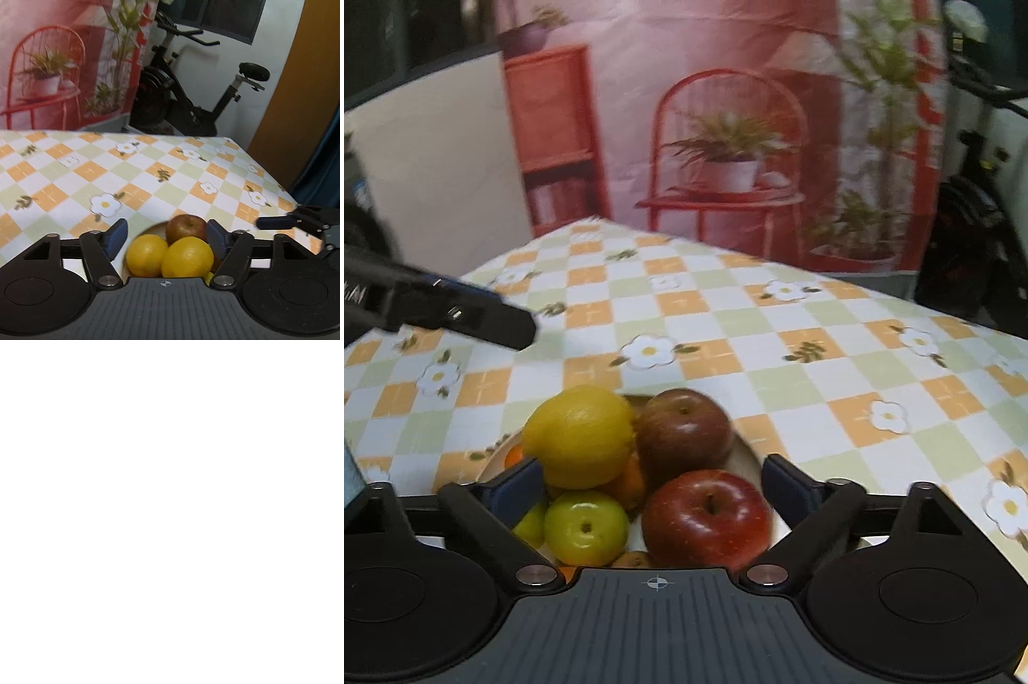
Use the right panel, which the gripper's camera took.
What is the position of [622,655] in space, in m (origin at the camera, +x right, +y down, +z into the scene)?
(-0.007, 0.040, 0.038)

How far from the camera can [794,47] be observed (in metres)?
0.76

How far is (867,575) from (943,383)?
0.36 m

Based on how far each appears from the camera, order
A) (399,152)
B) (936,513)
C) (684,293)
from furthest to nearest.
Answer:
(399,152) > (684,293) > (936,513)

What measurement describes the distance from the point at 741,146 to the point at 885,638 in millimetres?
1031

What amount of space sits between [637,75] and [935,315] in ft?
2.61

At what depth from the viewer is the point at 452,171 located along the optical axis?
1040mm

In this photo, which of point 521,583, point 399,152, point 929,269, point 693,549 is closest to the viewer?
point 521,583

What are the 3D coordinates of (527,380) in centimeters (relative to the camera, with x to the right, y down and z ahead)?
(-15.1, 3.6, 35.3)

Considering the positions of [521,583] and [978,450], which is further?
[978,450]

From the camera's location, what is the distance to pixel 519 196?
1.14 m

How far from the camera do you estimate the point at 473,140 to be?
100.4 centimetres

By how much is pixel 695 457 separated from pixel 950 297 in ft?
4.32

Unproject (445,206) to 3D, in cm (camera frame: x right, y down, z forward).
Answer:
(-80.1, -48.1, 109.5)

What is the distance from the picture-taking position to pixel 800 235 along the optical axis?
3.529 ft

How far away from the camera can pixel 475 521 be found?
66 millimetres

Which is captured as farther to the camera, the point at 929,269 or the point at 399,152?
the point at 929,269

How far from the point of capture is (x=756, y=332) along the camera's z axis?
1.345 feet

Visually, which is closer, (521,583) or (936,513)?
(521,583)

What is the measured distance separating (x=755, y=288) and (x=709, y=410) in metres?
0.28

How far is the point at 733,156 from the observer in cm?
92.3

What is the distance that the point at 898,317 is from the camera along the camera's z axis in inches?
17.02

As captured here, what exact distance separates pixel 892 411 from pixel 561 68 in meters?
0.93
